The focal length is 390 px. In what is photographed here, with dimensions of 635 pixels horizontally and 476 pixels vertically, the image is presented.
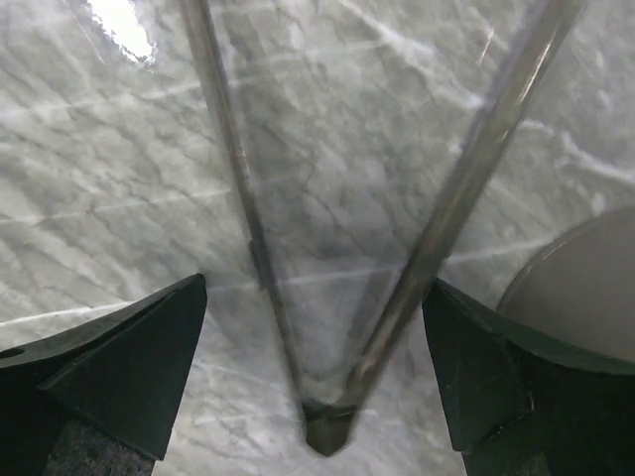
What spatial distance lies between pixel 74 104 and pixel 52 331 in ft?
0.313

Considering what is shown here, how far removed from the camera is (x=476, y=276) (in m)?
0.157

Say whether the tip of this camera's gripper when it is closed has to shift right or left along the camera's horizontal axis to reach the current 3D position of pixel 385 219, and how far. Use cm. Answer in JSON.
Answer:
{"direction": "right", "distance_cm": 2.7}

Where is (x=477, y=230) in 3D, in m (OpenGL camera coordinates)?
(0.058, 0.002, -0.147)

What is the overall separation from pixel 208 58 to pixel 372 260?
0.089m

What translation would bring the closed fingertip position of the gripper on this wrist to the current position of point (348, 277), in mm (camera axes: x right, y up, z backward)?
(15, 2, -5)

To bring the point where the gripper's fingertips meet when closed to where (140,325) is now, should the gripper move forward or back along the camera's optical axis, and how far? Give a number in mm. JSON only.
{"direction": "back", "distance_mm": 49}

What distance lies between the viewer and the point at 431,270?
6.09 inches

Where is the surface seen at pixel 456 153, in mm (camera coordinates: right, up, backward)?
(45, 28, -133)

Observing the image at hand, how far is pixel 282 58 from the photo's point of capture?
11.6 centimetres

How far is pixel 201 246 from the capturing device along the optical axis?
0.472 feet

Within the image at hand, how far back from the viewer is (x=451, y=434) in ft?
0.369

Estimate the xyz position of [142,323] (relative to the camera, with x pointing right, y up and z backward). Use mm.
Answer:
(-47, -23, -101)

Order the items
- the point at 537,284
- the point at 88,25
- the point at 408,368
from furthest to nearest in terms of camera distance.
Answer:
1. the point at 408,368
2. the point at 537,284
3. the point at 88,25

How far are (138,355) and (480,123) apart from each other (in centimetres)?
12.4

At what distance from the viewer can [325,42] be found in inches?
4.54

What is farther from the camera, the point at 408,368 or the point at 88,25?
the point at 408,368

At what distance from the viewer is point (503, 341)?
0.084m

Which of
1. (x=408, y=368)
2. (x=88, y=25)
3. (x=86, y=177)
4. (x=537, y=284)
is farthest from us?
(x=408, y=368)

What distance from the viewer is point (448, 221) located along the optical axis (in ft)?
0.475

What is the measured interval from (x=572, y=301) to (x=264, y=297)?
0.414 ft

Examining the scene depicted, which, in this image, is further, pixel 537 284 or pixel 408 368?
pixel 408 368

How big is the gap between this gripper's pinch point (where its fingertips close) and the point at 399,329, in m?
0.047

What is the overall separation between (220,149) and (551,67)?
109mm

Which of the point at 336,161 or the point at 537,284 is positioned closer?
the point at 336,161

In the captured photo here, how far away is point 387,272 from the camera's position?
0.154 metres
